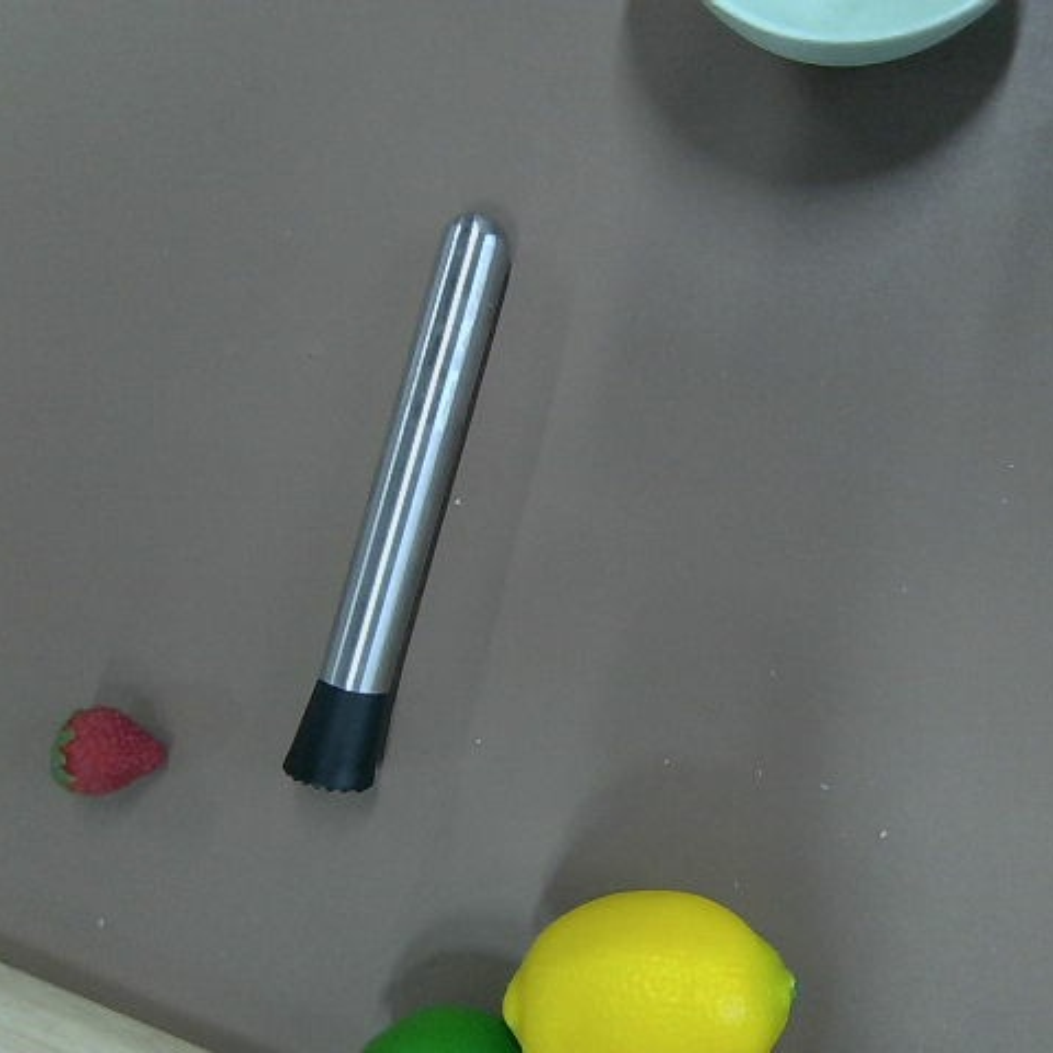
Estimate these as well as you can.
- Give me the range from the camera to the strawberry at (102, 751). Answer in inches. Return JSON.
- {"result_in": 14.5}
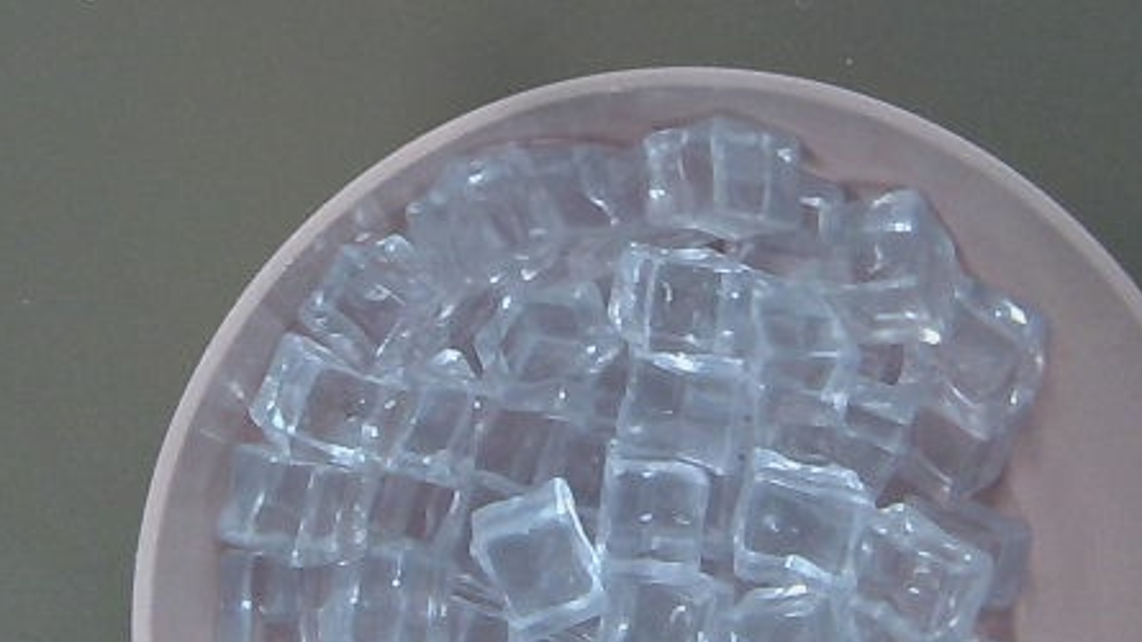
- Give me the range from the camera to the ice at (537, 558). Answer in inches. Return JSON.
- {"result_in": 9.7}
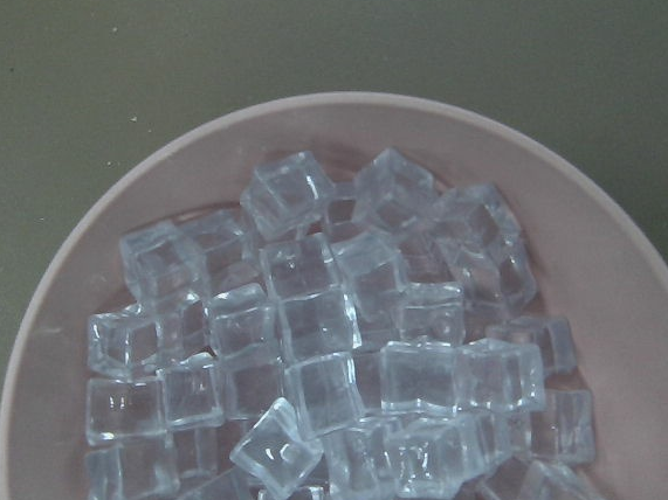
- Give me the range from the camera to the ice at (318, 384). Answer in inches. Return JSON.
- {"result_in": 7.3}
